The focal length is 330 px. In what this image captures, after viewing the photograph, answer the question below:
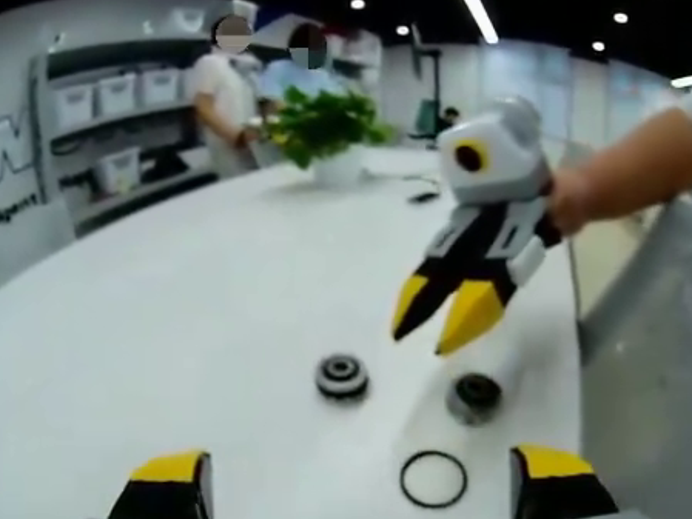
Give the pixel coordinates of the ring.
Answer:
(433, 481)

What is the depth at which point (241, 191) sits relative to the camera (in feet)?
3.315

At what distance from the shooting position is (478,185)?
23.0 cm

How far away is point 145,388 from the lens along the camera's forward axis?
247 millimetres

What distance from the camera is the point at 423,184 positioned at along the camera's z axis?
3.135 ft

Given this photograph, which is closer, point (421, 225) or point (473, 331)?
point (473, 331)

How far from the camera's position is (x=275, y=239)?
1.872ft

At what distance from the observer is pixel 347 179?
929mm

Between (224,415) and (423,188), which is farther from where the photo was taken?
(423,188)

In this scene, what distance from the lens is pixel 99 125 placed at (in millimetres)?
1516

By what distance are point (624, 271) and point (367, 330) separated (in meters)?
0.293

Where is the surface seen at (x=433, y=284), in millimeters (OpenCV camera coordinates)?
(63, 17, 229)

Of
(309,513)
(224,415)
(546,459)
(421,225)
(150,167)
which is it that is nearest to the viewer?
(546,459)

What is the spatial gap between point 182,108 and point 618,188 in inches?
105.33

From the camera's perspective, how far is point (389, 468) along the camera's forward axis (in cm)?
17.9

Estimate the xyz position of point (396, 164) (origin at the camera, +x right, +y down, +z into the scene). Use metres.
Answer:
(0.214, -0.414, 1.357)

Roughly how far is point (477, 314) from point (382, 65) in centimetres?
565.5

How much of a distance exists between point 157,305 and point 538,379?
0.449m
